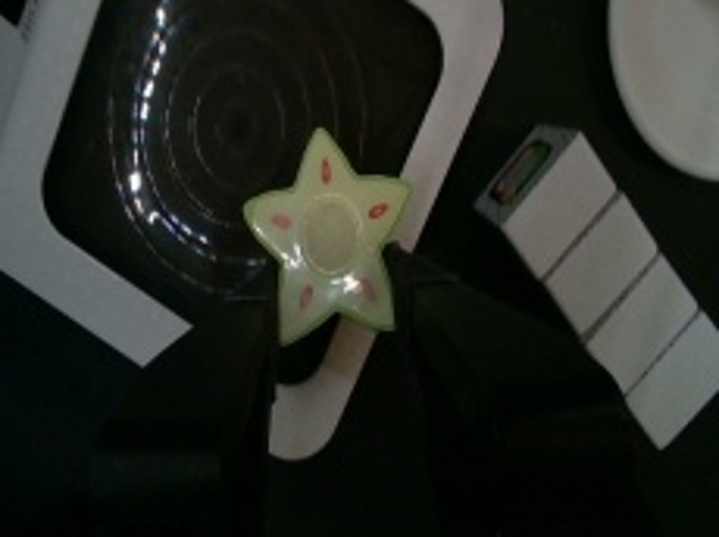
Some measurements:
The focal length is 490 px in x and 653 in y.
Prompt: Can you estimate how wide the white segmented block actually is? Answer in a sentence.
Response: The true width of the white segmented block is 2.1cm.

Prompt: Tell me how far it is between the white stove at pixel (x=232, y=79) and the white segmented block at pixel (x=595, y=276). Answer in a sentence.
Response: The real-world distance between the white stove and the white segmented block is approximately 14.9cm.

